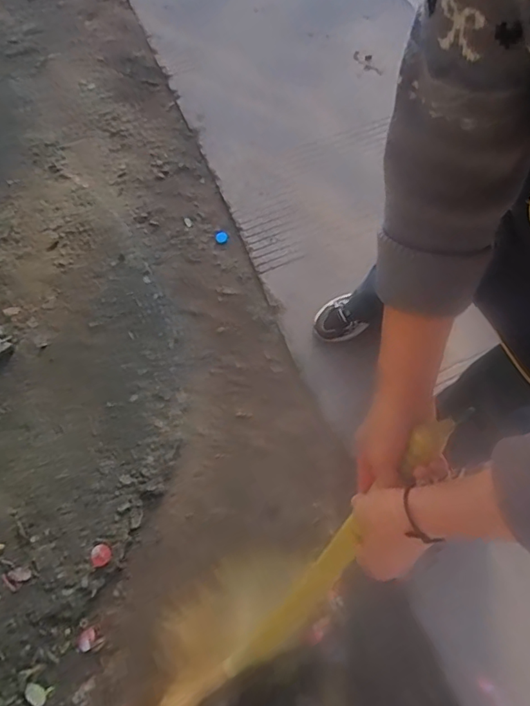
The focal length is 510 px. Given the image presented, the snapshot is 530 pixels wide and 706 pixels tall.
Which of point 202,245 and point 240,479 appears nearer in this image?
point 240,479

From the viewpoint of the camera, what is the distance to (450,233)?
40.0 cm

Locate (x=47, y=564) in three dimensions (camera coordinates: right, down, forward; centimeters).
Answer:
(-44.0, 41.8, 113.5)

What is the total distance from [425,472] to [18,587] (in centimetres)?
95.9

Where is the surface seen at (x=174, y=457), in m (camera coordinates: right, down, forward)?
(-0.203, 0.225, 1.212)

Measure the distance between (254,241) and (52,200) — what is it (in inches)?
24.18

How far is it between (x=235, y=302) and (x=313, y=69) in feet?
3.032

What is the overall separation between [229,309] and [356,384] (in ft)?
1.234

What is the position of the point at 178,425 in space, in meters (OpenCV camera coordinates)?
(-0.200, 0.159, 1.234)

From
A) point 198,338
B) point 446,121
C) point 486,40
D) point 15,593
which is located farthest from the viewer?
point 198,338

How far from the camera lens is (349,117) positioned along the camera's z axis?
5.015 ft

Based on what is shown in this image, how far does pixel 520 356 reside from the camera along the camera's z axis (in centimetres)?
71.6

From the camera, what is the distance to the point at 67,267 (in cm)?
139.0

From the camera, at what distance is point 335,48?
1.686 metres

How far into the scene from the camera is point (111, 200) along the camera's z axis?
4.853 feet

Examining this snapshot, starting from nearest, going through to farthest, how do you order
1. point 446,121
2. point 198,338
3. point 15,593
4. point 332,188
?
point 446,121
point 15,593
point 198,338
point 332,188

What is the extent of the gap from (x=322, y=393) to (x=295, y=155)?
29.40 inches

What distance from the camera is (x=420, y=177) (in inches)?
14.55

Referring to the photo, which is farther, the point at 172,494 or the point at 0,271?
the point at 0,271

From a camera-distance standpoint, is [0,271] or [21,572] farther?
[0,271]

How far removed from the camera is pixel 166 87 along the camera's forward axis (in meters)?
1.655

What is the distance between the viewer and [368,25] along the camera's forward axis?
1.729 metres

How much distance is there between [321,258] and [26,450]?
0.842 metres
